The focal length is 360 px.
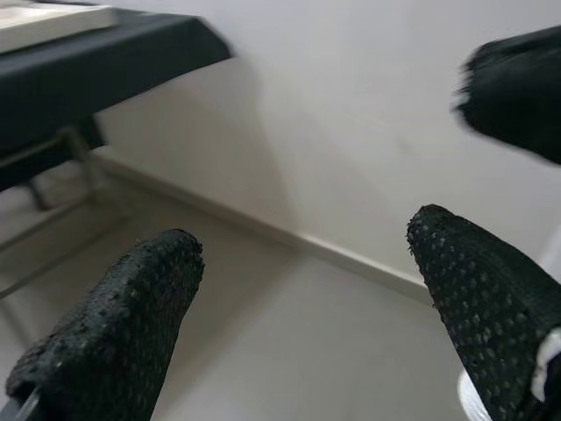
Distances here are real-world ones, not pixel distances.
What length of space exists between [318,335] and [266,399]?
179mm

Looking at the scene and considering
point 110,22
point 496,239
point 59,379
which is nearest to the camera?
point 59,379

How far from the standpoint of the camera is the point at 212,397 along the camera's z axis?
79.4 centimetres

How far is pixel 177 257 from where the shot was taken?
8.6 centimetres

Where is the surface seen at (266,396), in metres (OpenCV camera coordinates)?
(-0.030, 0.404, 0.786)

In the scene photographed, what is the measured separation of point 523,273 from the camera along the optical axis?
0.066 meters

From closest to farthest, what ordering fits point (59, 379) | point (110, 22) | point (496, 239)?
point (59, 379), point (496, 239), point (110, 22)

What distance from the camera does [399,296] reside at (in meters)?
0.884

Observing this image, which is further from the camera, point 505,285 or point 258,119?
point 258,119

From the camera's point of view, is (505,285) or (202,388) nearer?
(505,285)

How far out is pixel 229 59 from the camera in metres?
0.756

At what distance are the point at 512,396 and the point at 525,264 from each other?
24mm

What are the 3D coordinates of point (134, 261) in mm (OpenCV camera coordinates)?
(-31, 10, 76)

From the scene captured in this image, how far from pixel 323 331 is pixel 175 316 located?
82.2cm

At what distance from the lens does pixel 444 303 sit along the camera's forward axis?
82mm

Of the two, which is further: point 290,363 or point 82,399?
point 290,363

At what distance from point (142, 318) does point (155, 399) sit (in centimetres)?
1.9

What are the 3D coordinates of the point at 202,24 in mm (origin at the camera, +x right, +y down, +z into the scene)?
(-157, -385, 734)

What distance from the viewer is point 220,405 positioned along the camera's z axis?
784 mm

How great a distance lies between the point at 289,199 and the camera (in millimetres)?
913

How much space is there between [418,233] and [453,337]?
0.089ft

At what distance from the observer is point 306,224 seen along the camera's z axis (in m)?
0.946

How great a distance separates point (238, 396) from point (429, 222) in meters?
0.817
